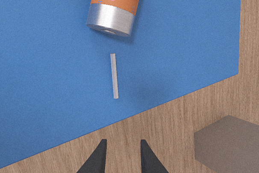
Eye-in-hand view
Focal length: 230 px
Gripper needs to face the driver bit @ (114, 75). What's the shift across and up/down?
0.9 centimeters to the left and 0.7 centimeters up.

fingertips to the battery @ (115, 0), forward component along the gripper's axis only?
Around 5.7 centimeters forward.

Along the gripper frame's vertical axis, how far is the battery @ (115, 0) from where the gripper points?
Offset is 6.8 centimeters up.

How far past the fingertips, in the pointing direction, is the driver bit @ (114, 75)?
7.5 centimeters more.

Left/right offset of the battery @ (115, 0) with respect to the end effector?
Estimate: 0.5 centimeters to the left.

